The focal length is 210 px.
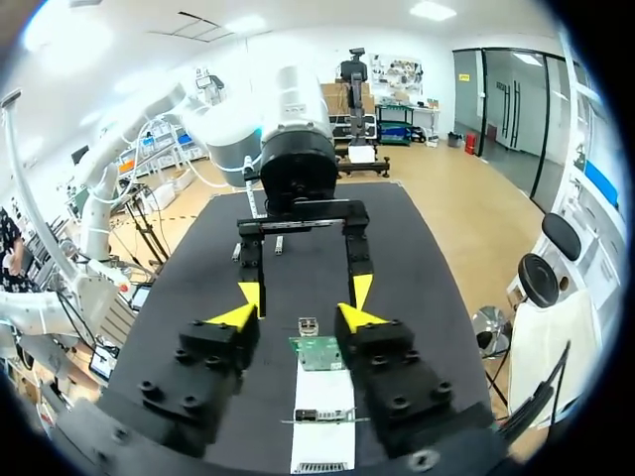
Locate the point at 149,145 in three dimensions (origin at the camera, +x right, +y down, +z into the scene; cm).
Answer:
(-260.6, -144.9, 258.9)

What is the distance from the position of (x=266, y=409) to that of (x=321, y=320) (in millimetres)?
172

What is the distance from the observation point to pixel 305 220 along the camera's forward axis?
21.5cm

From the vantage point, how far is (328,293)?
1.197ft

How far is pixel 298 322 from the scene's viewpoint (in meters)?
0.32

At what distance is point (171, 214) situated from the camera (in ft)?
7.76

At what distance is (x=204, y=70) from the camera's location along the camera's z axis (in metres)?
2.66

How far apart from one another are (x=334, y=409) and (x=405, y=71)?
4.40m

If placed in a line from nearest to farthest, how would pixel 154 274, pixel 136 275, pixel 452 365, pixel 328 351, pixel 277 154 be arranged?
pixel 277 154 < pixel 328 351 < pixel 452 365 < pixel 154 274 < pixel 136 275

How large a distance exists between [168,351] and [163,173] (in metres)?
4.53

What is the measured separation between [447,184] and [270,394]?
2.69m

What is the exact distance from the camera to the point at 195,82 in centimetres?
276.2

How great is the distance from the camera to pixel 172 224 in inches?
85.14

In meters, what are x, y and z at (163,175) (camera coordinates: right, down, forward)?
(-2.663, -1.063, 3.205)

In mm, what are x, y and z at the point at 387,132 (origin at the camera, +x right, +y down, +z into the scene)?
(1449, -1727, 3162)

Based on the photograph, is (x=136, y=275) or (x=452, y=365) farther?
(x=136, y=275)

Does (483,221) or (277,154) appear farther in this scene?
(483,221)

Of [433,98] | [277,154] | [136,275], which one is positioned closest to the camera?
[277,154]

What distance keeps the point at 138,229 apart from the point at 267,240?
1491 millimetres

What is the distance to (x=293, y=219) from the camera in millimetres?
214

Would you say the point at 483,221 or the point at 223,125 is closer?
the point at 223,125

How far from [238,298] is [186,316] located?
120 millimetres

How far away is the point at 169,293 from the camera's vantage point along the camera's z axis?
394 mm
